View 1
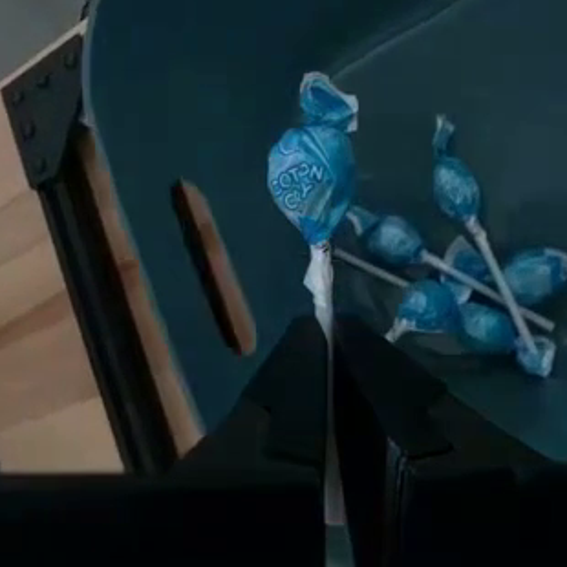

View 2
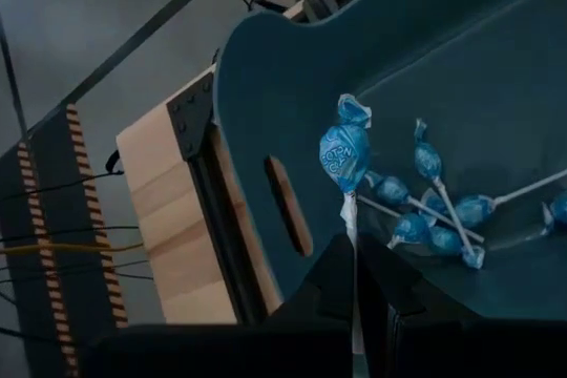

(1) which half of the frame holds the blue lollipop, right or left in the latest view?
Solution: Right.
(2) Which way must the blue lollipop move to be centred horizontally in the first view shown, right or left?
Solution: Left.
